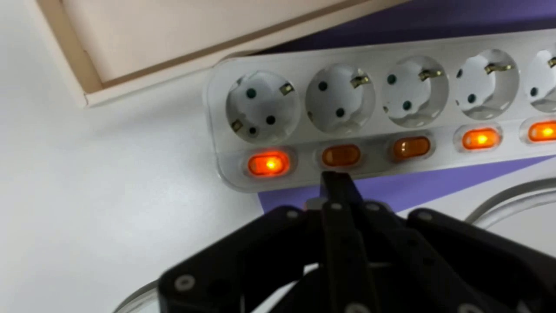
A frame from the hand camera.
> If I'm looking through this camera, how far away is the dark switch @ (341,155)?
about 0.181 meters
> Measure the dark switch @ (341,155) to the lit switch @ (481,138), straight line.
about 0.084 meters
> Give the depth of the lit switch @ (481,138) relative to the camera.
about 0.188 meters
